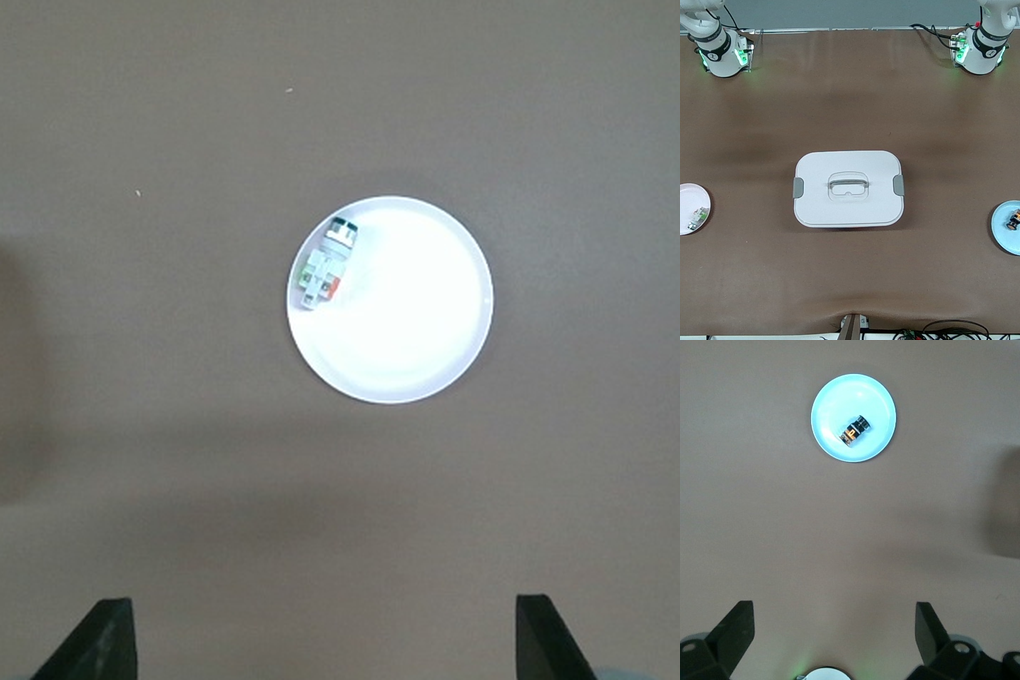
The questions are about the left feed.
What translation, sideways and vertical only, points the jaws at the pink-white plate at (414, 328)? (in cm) right by 5.8 cm, then up by 5.1 cm
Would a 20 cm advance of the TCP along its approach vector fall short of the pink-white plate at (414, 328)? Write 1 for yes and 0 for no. 1
